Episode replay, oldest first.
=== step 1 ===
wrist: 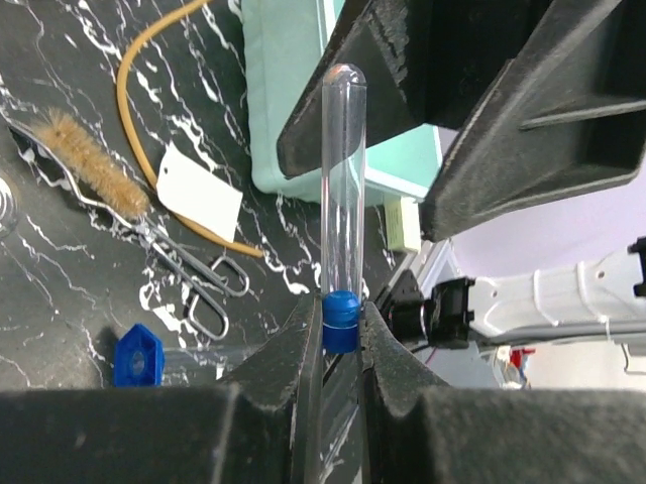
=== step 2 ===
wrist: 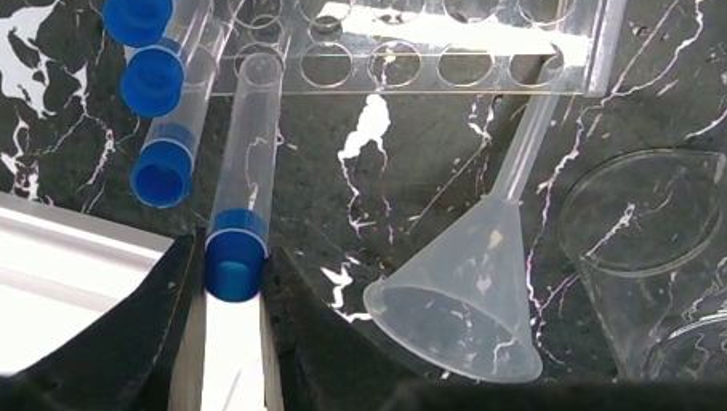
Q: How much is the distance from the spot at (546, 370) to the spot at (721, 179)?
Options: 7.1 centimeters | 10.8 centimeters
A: 10.8 centimeters
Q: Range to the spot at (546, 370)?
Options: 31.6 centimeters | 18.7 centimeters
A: 31.6 centimeters
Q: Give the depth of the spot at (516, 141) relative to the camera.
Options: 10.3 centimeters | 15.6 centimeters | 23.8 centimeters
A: 23.8 centimeters
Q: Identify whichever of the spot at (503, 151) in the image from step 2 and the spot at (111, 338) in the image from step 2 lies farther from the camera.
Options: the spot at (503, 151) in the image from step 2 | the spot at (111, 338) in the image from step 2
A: the spot at (503, 151) in the image from step 2
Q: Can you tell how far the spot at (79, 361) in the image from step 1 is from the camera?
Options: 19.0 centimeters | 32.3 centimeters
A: 32.3 centimeters
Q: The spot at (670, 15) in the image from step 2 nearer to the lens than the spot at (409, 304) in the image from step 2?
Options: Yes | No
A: Yes
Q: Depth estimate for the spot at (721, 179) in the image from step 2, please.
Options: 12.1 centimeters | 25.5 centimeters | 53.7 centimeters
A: 25.5 centimeters
